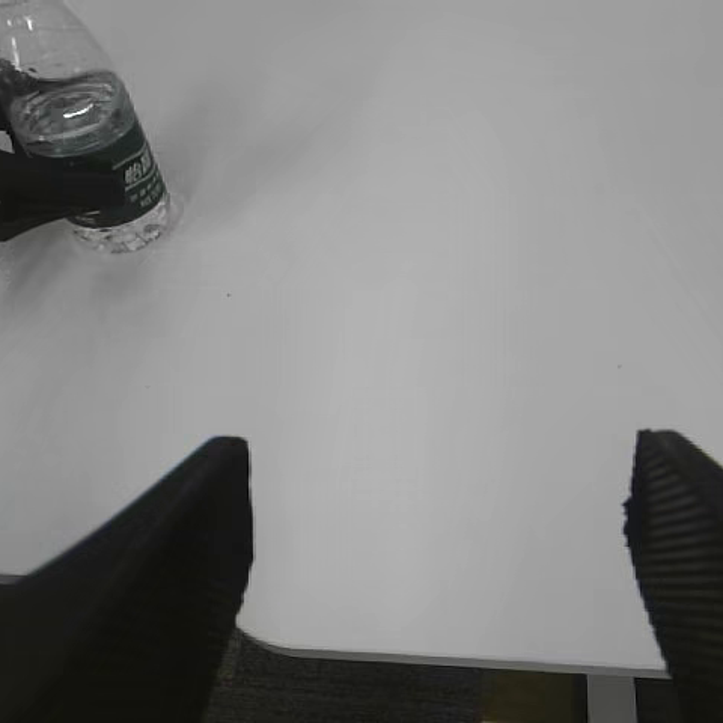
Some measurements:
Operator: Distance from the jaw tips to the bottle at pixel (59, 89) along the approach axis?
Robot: 0.291 metres
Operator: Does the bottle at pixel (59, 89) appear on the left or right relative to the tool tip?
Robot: Left
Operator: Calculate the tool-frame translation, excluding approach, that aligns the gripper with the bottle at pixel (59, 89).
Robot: Left 0.185 metres / up 0.031 metres
